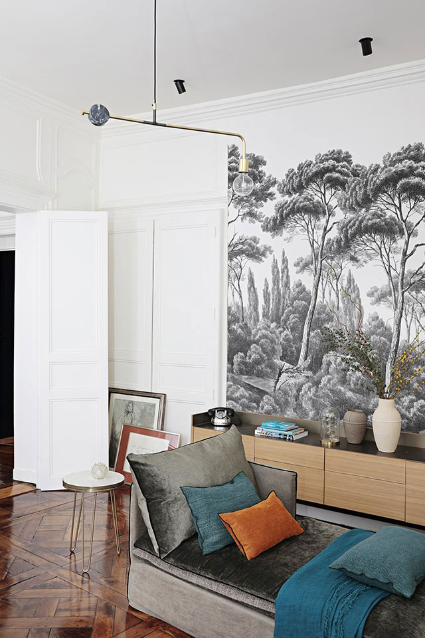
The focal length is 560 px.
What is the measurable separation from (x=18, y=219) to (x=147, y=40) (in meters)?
2.08

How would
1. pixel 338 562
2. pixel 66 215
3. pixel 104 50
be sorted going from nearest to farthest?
pixel 338 562 → pixel 104 50 → pixel 66 215

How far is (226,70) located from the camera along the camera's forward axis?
418cm

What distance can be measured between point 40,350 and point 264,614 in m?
3.17

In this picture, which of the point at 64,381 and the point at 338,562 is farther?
the point at 64,381

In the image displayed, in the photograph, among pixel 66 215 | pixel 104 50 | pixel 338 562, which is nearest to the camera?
pixel 338 562

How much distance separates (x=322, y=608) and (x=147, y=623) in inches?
39.3

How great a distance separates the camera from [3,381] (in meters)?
6.79

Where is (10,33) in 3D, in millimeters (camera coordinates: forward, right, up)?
(3670, -1324, 1868)

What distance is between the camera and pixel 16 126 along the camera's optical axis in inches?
183

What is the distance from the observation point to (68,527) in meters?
3.95

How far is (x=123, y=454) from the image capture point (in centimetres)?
520

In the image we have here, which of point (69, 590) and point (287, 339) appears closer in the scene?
point (69, 590)

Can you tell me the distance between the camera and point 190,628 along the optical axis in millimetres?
2559

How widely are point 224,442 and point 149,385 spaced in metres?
2.20

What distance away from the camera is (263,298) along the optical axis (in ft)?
15.2

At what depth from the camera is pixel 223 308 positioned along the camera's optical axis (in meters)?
4.86

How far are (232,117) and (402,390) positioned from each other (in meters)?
2.66

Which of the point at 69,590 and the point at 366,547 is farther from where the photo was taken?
the point at 69,590

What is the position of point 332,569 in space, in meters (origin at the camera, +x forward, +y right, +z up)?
(2.36, 0.51, -1.05)

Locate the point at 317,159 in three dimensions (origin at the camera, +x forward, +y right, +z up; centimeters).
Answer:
(440, 82, 125)

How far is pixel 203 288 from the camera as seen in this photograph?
4945 mm

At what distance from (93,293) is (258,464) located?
7.90 ft
